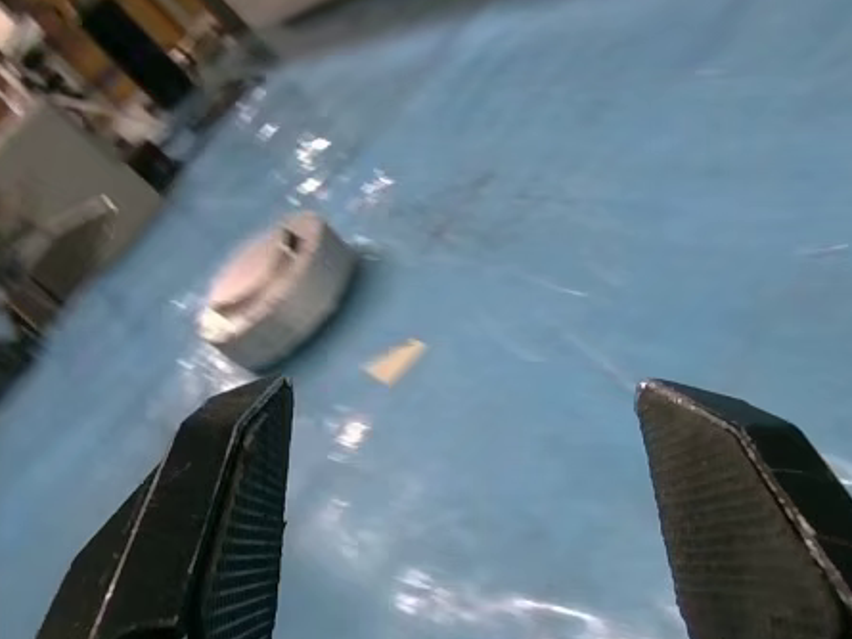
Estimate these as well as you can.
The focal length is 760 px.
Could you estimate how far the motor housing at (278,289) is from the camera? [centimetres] around 39 centimetres
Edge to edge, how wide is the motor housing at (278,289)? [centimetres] around 9 centimetres
